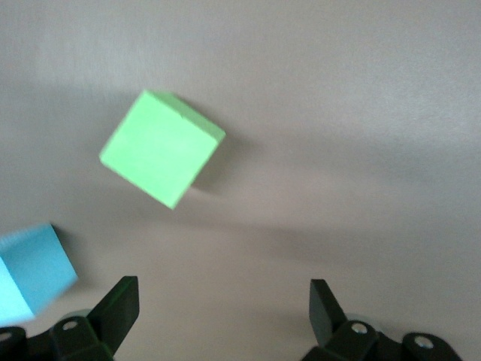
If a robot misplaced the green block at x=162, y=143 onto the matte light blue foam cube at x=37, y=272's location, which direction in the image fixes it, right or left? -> right
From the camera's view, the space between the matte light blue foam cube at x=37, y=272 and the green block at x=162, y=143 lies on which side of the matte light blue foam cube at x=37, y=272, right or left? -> right
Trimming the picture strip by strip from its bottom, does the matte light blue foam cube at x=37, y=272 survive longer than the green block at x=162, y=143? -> no
